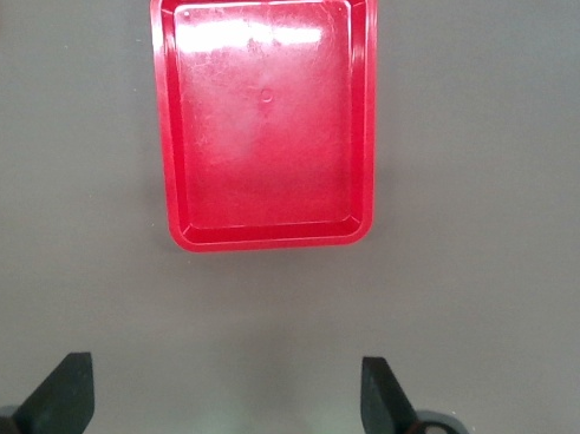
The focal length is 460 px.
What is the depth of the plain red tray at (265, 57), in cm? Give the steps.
Actual size ≈ 26.3 cm
Edges: (160, 115), (374, 108)
Size in the image = sqrt((374 - 160)^2 + (115 - 108)^2) = 214 px
Distance from the camera = focal length * actual size / size in the image = 460 * 26.3 / 214 = 56.5 cm
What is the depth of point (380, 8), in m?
0.560
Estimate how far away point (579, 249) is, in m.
0.646
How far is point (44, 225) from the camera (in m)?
0.606
